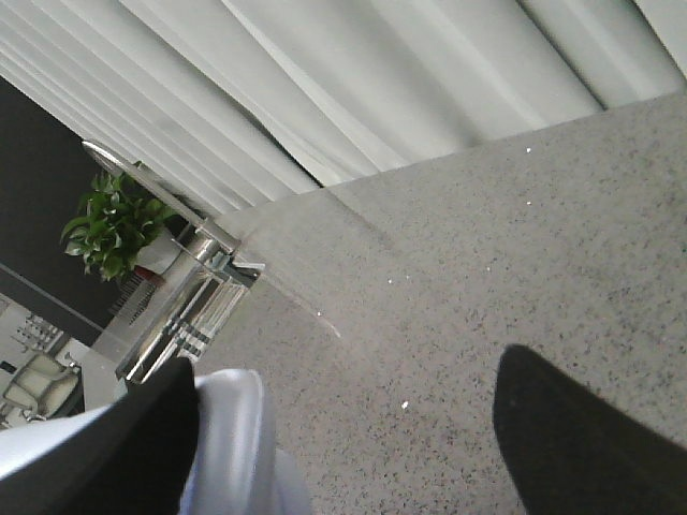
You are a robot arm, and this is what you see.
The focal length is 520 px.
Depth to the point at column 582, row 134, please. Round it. About 48 cm.
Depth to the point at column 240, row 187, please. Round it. About 133 cm.
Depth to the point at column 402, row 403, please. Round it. About 42 cm.
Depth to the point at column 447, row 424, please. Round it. About 37 cm.
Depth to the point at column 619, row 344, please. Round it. About 31 cm.
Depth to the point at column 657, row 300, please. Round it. About 31 cm.
